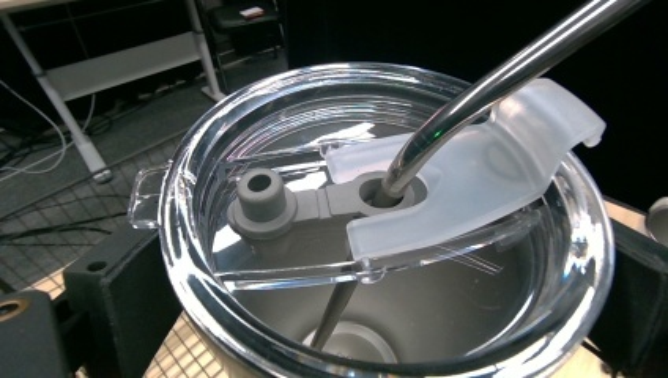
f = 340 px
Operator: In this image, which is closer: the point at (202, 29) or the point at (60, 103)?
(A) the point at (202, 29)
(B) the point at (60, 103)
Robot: (B) the point at (60, 103)
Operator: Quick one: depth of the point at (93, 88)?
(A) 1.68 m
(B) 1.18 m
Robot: (A) 1.68 m
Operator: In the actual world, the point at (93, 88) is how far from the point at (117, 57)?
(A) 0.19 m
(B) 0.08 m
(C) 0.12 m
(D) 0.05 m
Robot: (A) 0.19 m
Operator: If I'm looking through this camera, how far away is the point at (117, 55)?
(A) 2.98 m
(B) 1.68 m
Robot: (B) 1.68 m
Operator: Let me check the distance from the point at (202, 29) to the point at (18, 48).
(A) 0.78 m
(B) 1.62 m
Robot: (A) 0.78 m
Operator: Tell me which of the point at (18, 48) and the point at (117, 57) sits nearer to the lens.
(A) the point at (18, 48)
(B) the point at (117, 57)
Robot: (A) the point at (18, 48)
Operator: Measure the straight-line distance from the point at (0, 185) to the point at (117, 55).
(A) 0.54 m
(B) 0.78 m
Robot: (B) 0.78 m
